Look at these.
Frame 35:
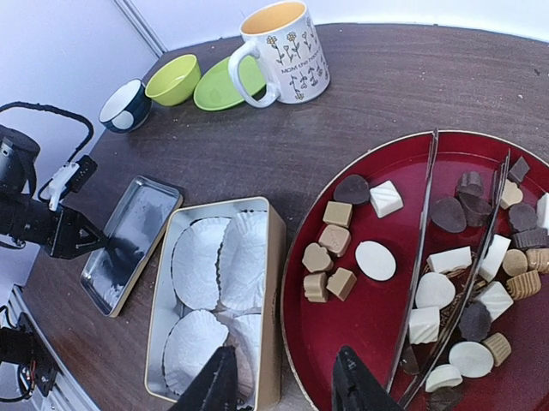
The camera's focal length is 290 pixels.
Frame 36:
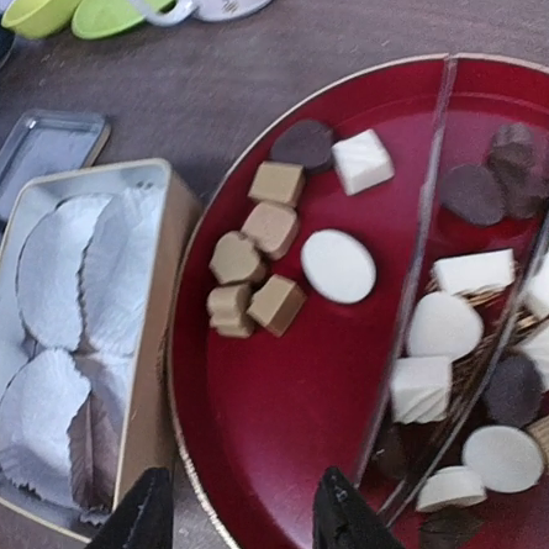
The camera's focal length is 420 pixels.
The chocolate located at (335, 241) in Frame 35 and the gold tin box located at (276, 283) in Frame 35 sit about 0.065 meters from each other.
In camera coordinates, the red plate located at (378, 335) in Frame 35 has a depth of 0.215 meters.
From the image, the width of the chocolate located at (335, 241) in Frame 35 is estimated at 0.026 meters.
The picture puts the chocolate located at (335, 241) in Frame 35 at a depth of 0.258 meters.
